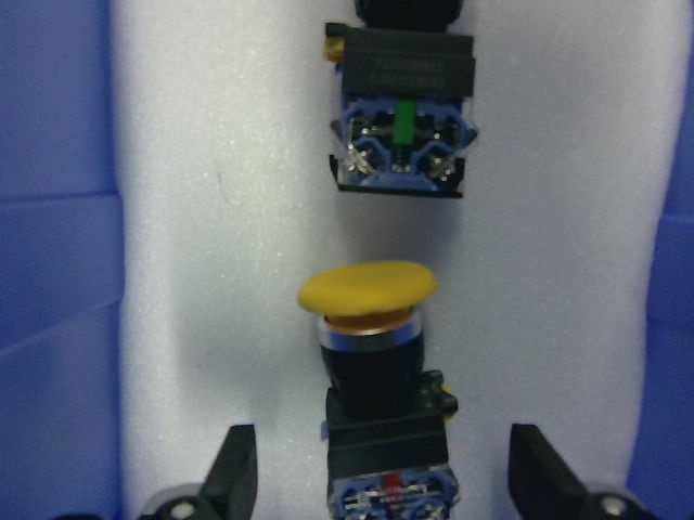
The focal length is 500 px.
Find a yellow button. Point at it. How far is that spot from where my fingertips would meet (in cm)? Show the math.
Where the fingertips would meet: at (388, 442), depth ≈ 16.0 cm
Yellow button: at (370, 287), depth ≈ 13.5 cm
Forward = object depth − fingertip depth = 13.5 − 16.0 = -2.5 cm
Right of the fingertips ≈ -0.7 cm
Down from the fingertips ≈ -5.1 cm
Straight-line distance = √(forward² + right² + down²) = √((-2.5)² + (-0.7)² + (-5.1)²) = 5.7 cm
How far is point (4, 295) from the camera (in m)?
0.11
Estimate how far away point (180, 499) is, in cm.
11.1
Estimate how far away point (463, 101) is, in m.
0.12
